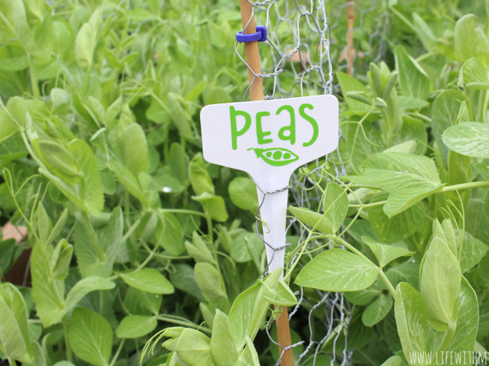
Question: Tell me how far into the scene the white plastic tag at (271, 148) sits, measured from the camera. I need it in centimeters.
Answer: 26.7 cm.

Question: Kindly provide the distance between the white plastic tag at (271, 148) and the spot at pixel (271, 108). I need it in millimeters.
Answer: 18 mm.

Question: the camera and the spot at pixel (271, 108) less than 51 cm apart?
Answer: Yes.

